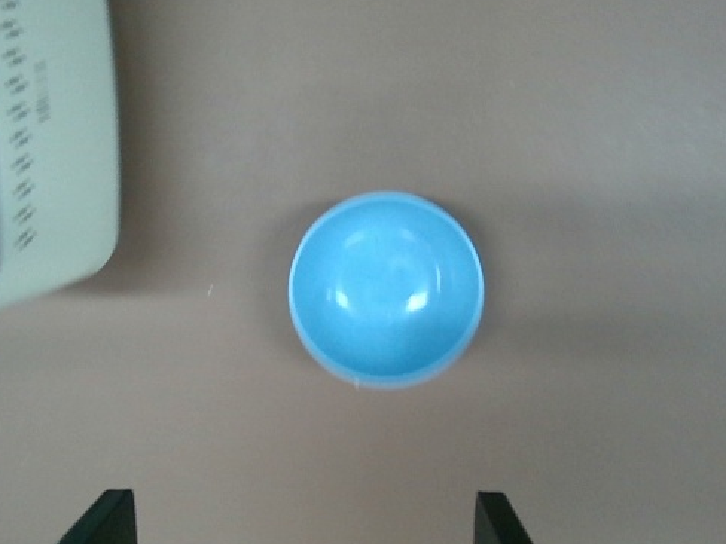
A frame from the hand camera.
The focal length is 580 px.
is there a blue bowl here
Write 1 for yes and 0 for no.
1
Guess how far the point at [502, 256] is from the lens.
around 450mm
